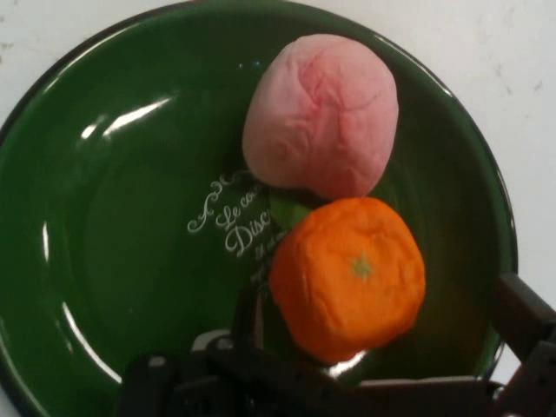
Query: Do you know how wide the orange fruit at pixel (346, 278) is (centimeters)? Use a full sentence.
Result: Side to side, the width of the orange fruit at pixel (346, 278) is about 6.0 cm.
Query: Do you think the orange fruit at pixel (346, 278) or the green plate at pixel (137, 226) is closer to the camera? Use a full sentence.
Result: Of the orange fruit at pixel (346, 278) and the green plate at pixel (137, 226), the camera is closer to the orange fruit.
